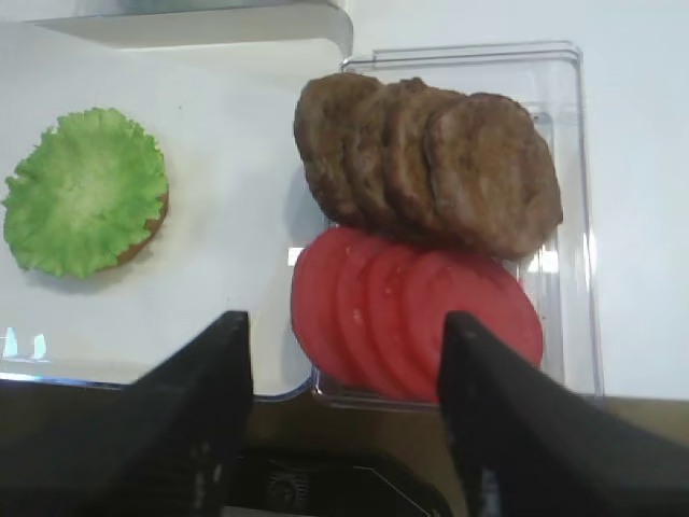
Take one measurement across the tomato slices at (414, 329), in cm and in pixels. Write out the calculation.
True size ≈ 7.8 cm
Edges: (399, 399), (432, 250)
Size in the image = √((432 − 399)² + (399 − 250)²) = 153 px
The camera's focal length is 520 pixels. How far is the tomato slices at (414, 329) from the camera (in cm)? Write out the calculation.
Depth = focal length × true size ÷ size in the image = 520 × 7.8 ÷ 153 = 26.5 cm
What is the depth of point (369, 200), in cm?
26.7
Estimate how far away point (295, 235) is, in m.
0.329
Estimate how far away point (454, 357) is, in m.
0.106
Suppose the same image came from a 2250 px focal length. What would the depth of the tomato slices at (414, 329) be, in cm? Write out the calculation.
Depth = focal length × true size ÷ size in the image = 2250 × 7.8 ÷ 153 = 114.7 cm
